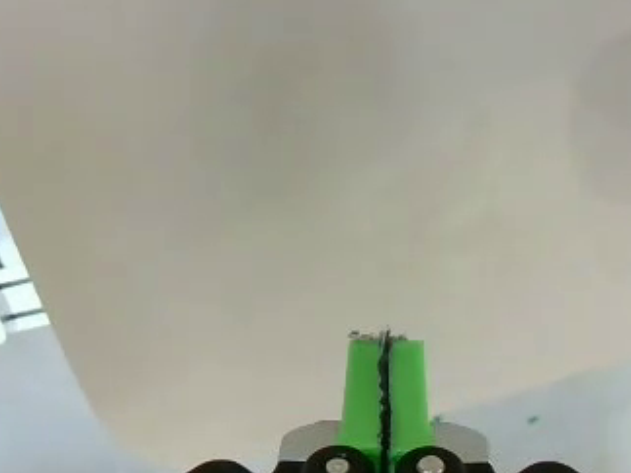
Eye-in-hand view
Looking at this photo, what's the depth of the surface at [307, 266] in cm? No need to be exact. 41
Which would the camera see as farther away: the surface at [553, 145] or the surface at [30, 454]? surface at [30, 454]
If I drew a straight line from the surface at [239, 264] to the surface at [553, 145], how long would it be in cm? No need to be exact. 20
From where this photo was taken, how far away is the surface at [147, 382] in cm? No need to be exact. 44
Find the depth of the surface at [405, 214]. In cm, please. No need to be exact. 40
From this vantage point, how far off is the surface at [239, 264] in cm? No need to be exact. 41
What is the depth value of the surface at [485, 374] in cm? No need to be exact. 46
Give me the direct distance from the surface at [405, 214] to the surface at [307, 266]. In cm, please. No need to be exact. 6
